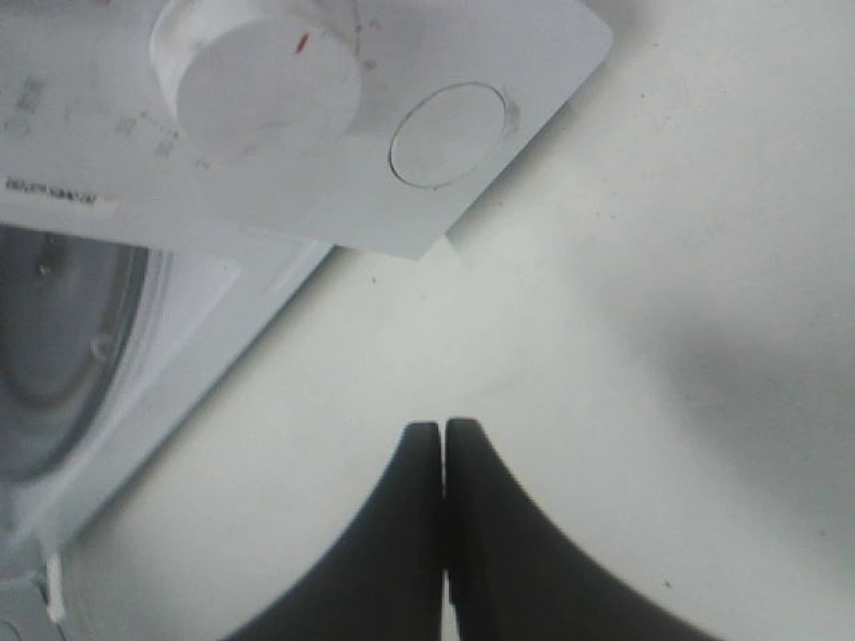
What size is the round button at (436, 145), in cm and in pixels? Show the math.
Actual size: about 3.4 cm
Opposite edges: (402, 180), (493, 90)
Size in pixels = sqrt((493 - 402)^2 + (180 - 90)^2) = 128 px
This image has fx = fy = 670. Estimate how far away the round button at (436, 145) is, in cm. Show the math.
Depth = focal length * actual size / size in pixels = 670 * 3.4 / 128 = 17.8 cm
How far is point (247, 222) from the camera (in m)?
0.175
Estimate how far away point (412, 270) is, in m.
0.246
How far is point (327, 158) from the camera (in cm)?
16.6
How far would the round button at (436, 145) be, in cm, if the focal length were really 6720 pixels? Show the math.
Depth = focal length * actual size / size in pixels = 6720 * 3.4 / 128 = 178.5 cm
